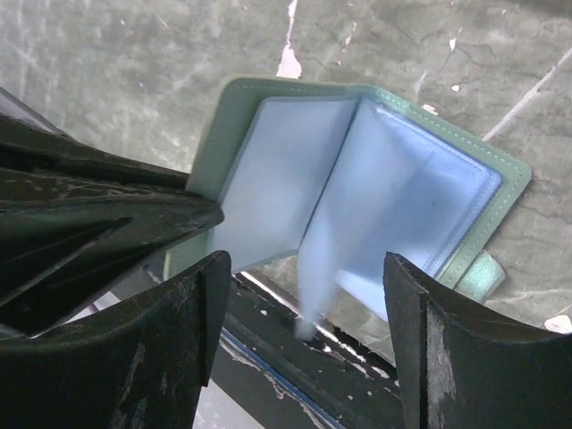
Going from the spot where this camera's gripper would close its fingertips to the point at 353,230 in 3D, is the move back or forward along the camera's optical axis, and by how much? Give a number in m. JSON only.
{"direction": "forward", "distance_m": 0.046}

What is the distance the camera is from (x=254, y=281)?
0.877 ft

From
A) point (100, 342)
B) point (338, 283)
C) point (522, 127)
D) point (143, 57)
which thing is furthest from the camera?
point (143, 57)

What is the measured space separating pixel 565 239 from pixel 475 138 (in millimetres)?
53

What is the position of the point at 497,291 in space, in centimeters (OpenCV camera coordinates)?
(9.5, 3.5, 16.5)

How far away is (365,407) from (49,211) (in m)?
0.201

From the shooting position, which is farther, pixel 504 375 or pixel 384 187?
pixel 384 187

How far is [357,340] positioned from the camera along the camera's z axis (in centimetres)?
22.3

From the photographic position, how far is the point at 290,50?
20.3 cm

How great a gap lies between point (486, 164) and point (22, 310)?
0.592 feet

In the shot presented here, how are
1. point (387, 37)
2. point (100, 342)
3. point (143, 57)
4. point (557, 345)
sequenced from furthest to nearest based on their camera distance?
1. point (143, 57)
2. point (387, 37)
3. point (100, 342)
4. point (557, 345)

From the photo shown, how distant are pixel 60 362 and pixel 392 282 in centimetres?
9.2

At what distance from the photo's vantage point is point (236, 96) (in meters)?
0.128

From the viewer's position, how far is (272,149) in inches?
6.07

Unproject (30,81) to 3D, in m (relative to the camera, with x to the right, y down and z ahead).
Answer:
(-0.250, -0.131, 0.403)

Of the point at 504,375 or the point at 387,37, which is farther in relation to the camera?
the point at 387,37

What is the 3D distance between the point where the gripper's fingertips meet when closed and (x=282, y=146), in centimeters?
4.7

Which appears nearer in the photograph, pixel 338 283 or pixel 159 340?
pixel 159 340

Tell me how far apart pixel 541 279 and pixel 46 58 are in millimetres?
426

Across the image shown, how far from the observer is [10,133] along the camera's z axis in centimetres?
12.1

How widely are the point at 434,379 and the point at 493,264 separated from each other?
10.3 cm

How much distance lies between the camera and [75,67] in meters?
0.342

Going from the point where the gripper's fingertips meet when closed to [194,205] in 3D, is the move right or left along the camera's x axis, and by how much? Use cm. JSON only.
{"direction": "left", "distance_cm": 4.2}

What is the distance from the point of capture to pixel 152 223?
0.475 feet

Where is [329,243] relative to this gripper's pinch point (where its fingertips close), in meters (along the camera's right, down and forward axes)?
(0.015, -0.003, 0.056)

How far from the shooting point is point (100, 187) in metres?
0.128

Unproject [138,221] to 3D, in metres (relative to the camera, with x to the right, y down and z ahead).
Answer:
(-0.051, 0.002, 0.141)
